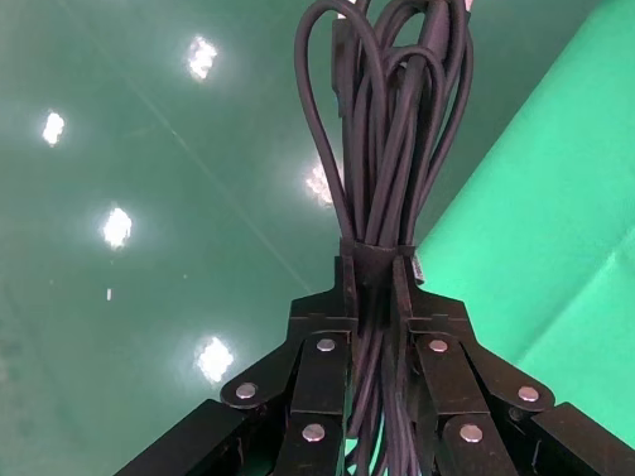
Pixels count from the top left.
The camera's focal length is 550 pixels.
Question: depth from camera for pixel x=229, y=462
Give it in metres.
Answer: 0.098 m

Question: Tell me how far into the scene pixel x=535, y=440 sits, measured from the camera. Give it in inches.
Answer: 3.8 in

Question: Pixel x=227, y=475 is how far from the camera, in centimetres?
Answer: 9.8 cm

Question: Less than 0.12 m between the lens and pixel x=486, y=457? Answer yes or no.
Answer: yes

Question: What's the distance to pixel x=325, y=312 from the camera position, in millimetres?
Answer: 139 mm

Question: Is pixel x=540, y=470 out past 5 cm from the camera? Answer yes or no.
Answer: yes

